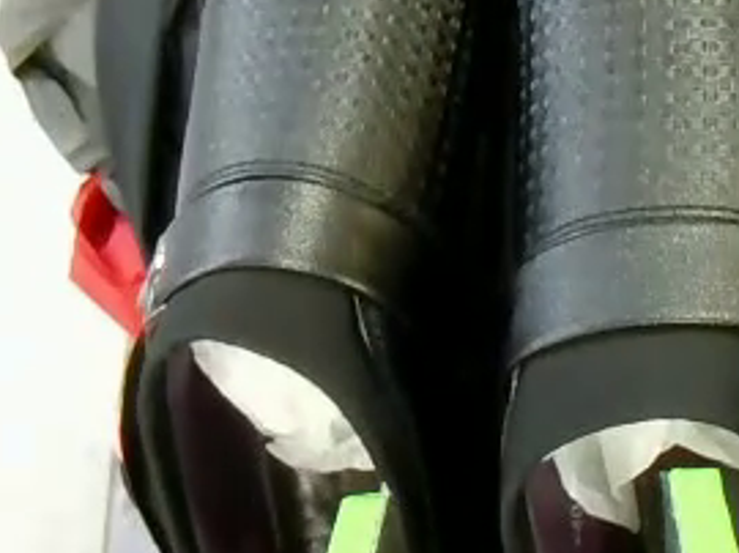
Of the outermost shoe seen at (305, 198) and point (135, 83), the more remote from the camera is point (135, 83).
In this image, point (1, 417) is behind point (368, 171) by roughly 1.6 m.
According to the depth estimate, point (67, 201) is 1.8 m from the camera.
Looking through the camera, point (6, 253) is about 1.9 m away.
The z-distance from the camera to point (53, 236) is 1.8 m.
